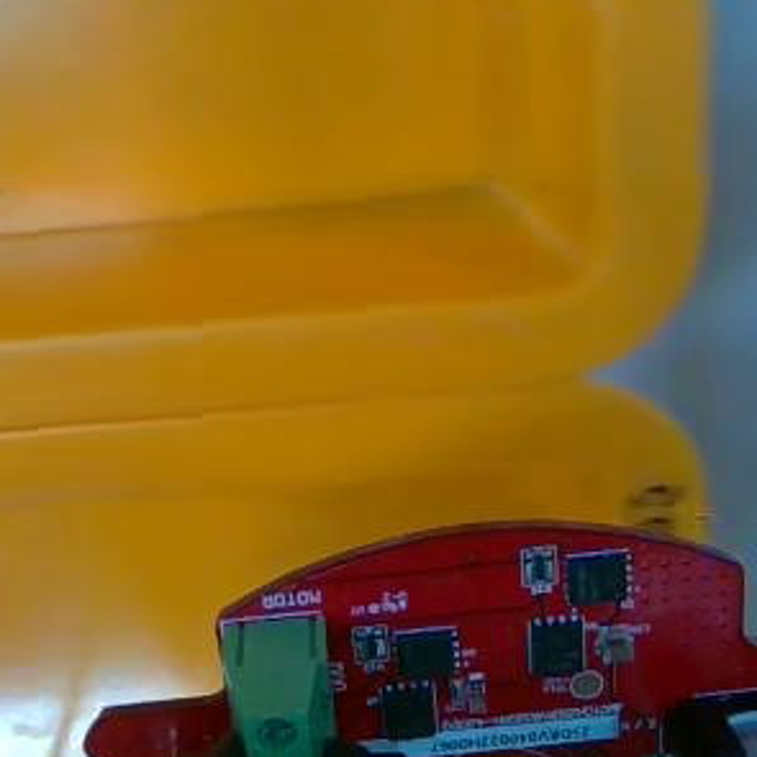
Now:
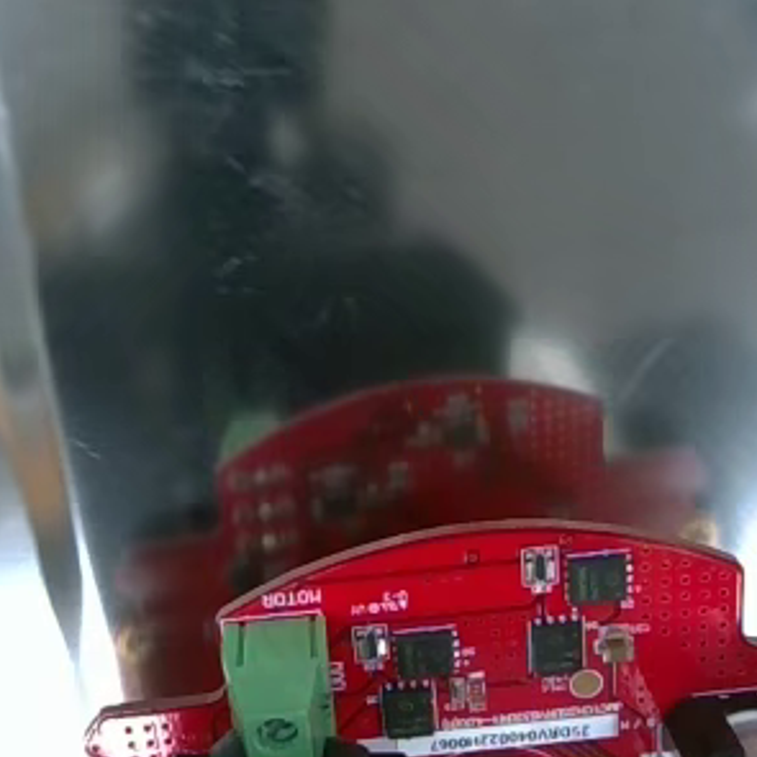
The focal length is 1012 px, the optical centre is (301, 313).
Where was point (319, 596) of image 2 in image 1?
moved
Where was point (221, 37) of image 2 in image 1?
out of view
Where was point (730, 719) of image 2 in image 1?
moved
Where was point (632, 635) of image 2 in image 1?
moved
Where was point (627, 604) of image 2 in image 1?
moved
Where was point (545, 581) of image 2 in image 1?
moved
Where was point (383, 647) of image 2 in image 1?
moved
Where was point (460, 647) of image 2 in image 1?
moved
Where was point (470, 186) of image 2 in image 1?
out of view
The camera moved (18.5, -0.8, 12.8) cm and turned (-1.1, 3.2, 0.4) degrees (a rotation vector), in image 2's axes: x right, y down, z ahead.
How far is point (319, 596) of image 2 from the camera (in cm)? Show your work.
Same point in image 1: it moved, so can't triangulate
Depth by eye ≈ 10.6 cm
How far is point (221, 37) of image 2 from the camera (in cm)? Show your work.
Same point in image 1: out of view, so can't triangulate
Depth by eye ≈ 10.3 cm
